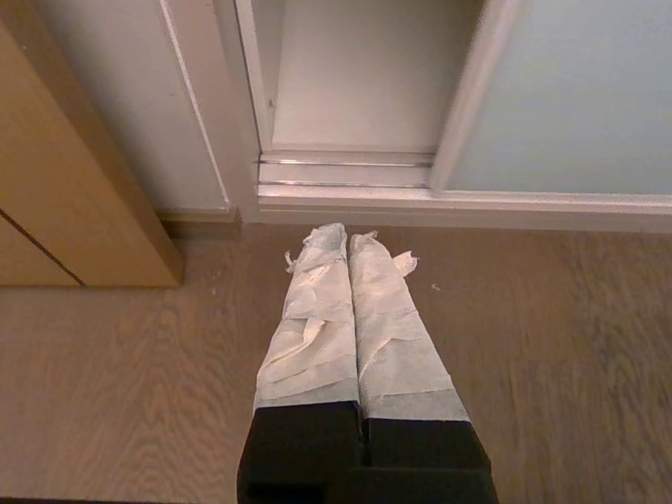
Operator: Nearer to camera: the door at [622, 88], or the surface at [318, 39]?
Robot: the door at [622, 88]
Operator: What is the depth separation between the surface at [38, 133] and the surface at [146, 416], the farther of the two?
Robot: roughly 24.9cm
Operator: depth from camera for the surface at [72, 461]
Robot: roughly 63.1cm
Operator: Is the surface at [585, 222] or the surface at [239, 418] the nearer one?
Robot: the surface at [239, 418]
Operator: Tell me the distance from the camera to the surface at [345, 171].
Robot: roughly 77.9cm
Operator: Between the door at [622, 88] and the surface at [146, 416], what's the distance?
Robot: roughly 74.0cm
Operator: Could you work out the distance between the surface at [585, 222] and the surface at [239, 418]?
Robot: roughly 62.5cm
